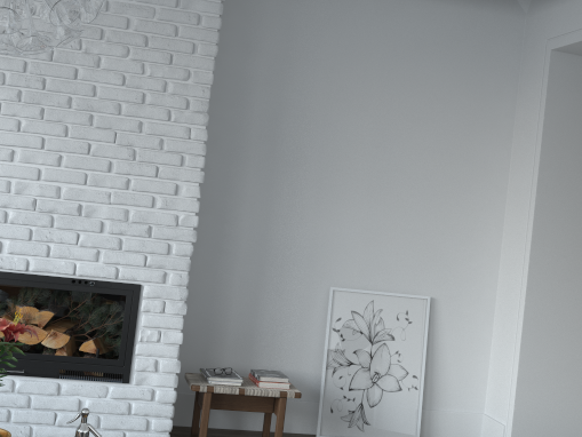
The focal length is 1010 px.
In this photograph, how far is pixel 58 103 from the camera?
5.22 meters

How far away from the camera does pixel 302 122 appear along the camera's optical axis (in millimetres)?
6081

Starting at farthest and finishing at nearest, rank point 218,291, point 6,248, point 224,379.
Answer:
point 218,291 → point 224,379 → point 6,248

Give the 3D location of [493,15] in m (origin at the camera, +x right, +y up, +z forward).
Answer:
(1.28, 1.28, 6.30)

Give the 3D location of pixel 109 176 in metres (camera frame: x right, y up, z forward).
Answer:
(-0.94, 0.22, 5.28)

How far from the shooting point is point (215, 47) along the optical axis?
17.6 feet

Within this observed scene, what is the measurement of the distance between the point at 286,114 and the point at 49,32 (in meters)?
1.52

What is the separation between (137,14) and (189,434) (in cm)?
235

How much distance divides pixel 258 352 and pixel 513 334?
1524 mm

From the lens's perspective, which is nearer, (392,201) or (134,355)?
(134,355)

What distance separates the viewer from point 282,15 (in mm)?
6038

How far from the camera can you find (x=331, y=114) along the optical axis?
241 inches

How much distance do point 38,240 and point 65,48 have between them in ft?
3.26

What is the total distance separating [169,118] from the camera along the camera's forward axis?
211 inches

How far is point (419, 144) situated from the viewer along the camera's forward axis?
20.5 ft

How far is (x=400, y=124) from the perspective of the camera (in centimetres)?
621

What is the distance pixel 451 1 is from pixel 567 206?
146 cm

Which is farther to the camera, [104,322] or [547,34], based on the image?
[547,34]

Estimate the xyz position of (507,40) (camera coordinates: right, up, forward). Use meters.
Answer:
(1.37, 1.13, 6.33)

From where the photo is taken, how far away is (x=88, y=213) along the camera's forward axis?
527 cm

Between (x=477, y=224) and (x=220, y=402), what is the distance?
6.39ft

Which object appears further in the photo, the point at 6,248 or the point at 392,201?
the point at 392,201

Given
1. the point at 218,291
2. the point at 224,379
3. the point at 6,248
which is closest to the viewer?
the point at 6,248
